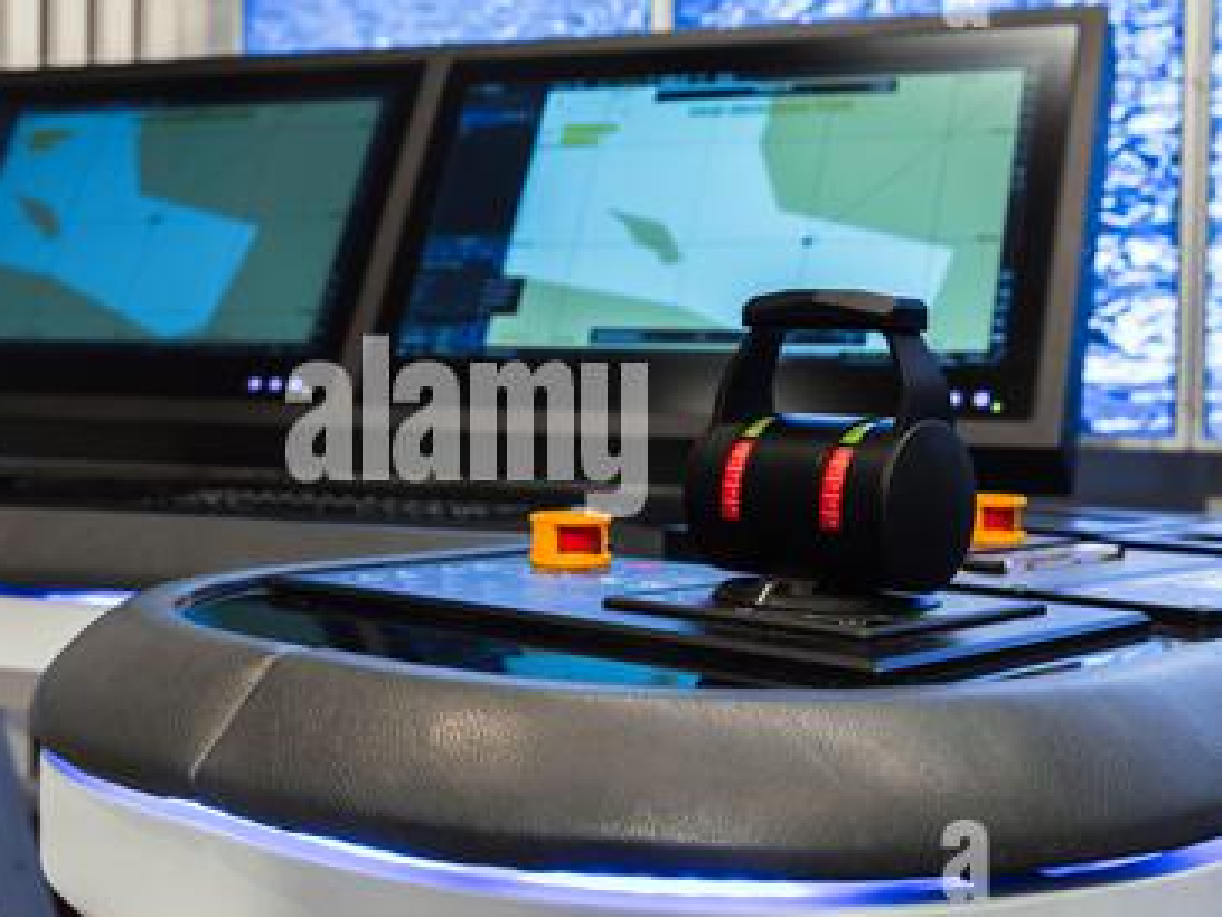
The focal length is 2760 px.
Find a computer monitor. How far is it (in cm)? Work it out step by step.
Location: (773, 206)
Endpoints: (417, 206), (1089, 220)
Apparent size = sqrt((1089 - 417)**2 + (220 - 206)**2) = 672 px
True size ~ 57.0 cm
Distance from the camera = focal length * true size / apparent size = 2760 * 57.0 / 672 = 234.1 cm
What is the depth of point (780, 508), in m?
1.506
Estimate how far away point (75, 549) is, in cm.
205.2
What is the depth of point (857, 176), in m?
2.302
